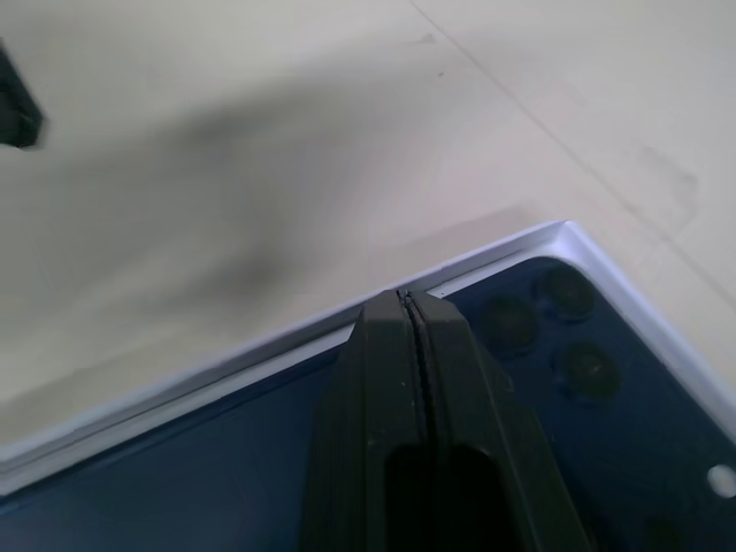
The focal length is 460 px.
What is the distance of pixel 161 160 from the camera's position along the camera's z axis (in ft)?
0.492

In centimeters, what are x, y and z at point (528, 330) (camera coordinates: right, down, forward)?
(4.3, 1.4, 11.7)

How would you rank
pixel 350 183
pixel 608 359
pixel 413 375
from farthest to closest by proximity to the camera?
pixel 350 183, pixel 608 359, pixel 413 375

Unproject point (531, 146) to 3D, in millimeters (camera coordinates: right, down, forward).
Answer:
(70, -53, 186)

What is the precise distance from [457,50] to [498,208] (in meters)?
0.098

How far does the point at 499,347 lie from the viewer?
11.5 cm

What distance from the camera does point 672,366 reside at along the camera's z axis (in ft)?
0.394

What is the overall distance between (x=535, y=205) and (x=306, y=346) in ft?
0.354

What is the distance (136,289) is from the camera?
0.416ft

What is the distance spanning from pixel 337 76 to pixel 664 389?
162 mm

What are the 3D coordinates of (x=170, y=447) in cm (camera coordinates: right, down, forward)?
(-3.9, 3.5, 9.1)

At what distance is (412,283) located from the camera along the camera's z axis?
121 millimetres

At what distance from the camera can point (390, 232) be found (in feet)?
0.493

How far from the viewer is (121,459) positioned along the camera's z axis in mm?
90

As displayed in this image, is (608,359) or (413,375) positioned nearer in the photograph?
(413,375)

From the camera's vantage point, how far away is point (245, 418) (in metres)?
0.094

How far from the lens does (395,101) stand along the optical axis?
187 millimetres

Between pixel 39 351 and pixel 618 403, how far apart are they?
14.6 centimetres

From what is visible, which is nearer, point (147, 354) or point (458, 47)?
point (147, 354)

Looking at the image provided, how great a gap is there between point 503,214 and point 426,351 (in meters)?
0.107

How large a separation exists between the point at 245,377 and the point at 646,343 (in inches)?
4.10

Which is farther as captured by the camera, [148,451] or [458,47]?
[458,47]

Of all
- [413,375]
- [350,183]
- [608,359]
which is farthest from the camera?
[350,183]
